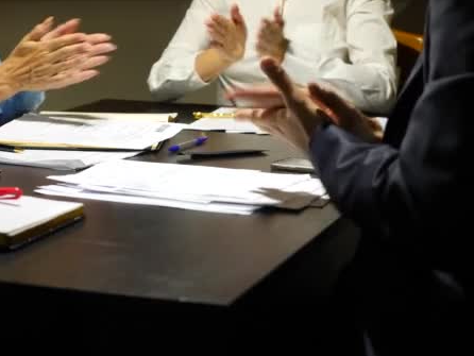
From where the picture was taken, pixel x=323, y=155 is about 4.2 feet away.
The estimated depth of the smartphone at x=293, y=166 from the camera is 5.1 feet.
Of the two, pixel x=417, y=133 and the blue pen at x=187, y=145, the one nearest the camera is pixel x=417, y=133.
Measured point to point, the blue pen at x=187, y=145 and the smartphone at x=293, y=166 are 0.6 feet apart.
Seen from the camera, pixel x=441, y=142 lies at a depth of 3.8 feet.
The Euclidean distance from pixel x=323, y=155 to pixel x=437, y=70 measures 0.5 feet.
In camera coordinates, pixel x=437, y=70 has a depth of 3.9 feet.
